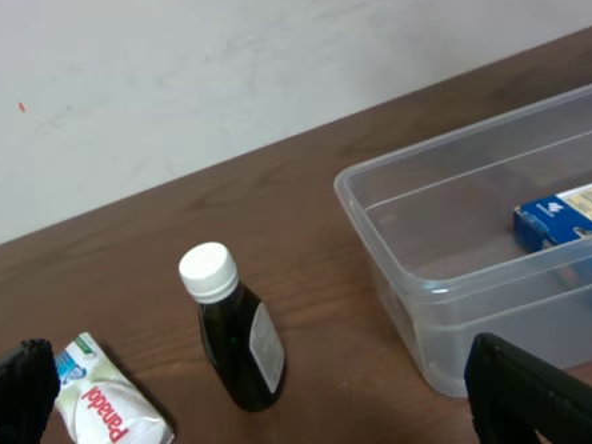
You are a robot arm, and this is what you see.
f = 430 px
### If a vertical line is drawn on the image halfway between the dark bottle at pixel (243, 348) and the white packet at pixel (107, 411), is the dark bottle at pixel (243, 348) to its left or right?
right

### Turn this picture upside down. Is the white packet at pixel (107, 411) then on the right or left of the white cap at pixel (208, 266)?
right

